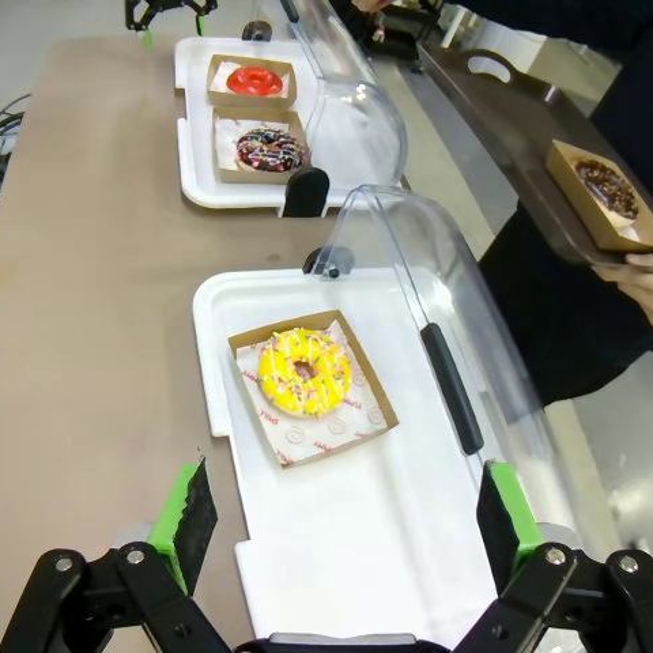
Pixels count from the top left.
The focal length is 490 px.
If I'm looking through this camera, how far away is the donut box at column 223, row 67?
75.3 cm.
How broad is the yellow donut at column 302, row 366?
9.2 cm.
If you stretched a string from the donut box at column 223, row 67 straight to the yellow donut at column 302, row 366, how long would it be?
58.9 cm.
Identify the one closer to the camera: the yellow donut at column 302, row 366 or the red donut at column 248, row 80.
The yellow donut.
